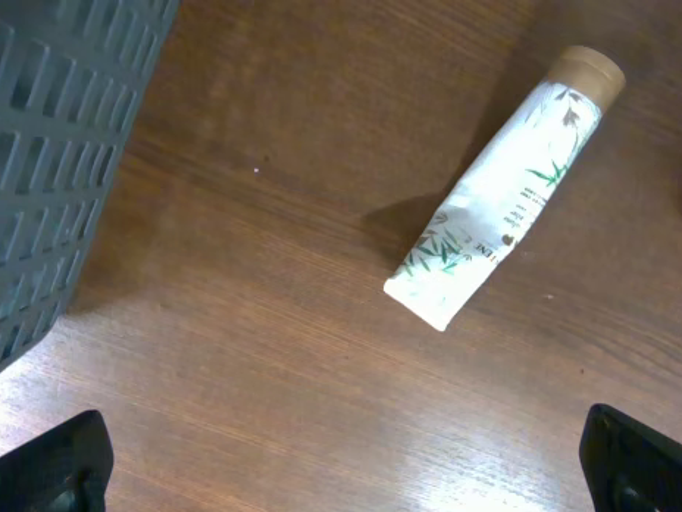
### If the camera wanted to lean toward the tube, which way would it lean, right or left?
Right.

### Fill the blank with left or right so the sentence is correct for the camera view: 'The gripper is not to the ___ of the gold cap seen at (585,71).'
Right.

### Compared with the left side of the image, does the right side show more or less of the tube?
More.

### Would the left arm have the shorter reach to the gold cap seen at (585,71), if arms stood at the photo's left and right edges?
No.

